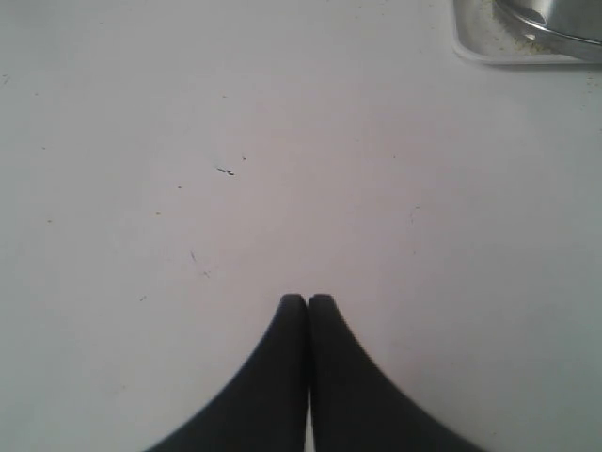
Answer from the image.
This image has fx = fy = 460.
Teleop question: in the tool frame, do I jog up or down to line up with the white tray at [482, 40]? up
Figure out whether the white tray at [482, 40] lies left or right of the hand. right
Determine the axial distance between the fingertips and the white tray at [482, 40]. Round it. 31 cm
